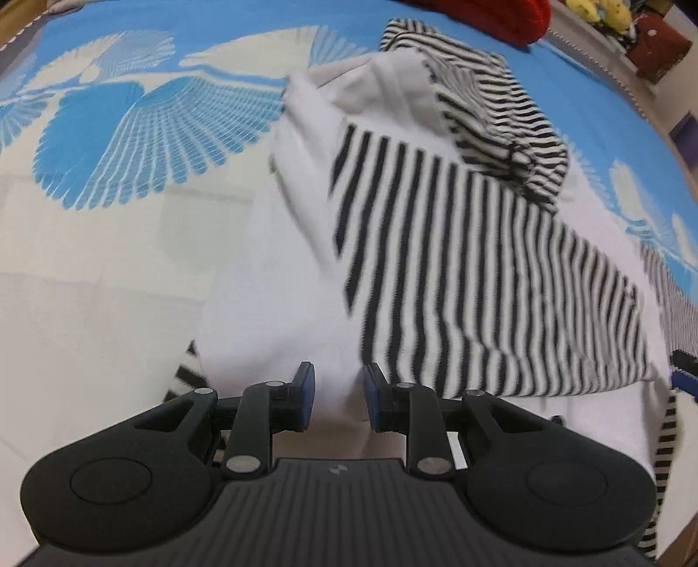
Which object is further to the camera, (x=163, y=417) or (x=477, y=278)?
(x=477, y=278)

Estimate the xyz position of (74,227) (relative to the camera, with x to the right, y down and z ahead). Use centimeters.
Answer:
(-19.8, -4.9, 17.8)

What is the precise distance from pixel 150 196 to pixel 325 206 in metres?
0.13

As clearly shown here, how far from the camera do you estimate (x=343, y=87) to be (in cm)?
24.4

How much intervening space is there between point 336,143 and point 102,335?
213 mm

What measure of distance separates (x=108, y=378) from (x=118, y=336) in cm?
2.7

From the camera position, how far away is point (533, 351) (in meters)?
0.21

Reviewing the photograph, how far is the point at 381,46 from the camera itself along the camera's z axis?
331mm

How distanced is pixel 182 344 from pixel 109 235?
0.325ft

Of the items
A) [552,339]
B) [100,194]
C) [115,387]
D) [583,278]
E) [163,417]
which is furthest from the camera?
[583,278]

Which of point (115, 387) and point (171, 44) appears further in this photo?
point (171, 44)

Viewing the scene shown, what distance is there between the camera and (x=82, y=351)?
0.15 meters

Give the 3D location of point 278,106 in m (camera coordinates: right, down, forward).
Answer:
(-0.056, -0.166, 0.252)

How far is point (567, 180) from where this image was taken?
0.960 feet

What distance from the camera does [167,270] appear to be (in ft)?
0.61

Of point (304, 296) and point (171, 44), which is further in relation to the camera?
point (171, 44)

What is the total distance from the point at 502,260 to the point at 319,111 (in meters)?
0.19

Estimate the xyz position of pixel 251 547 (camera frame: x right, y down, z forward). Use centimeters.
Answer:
(-1.4, 4.0, 3.8)

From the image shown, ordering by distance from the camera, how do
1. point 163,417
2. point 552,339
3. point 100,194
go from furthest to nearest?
point 552,339, point 100,194, point 163,417

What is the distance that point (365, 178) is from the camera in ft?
0.75

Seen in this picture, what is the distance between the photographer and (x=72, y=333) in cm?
15.6

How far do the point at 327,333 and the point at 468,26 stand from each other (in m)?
0.70

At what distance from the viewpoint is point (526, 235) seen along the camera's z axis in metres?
0.25
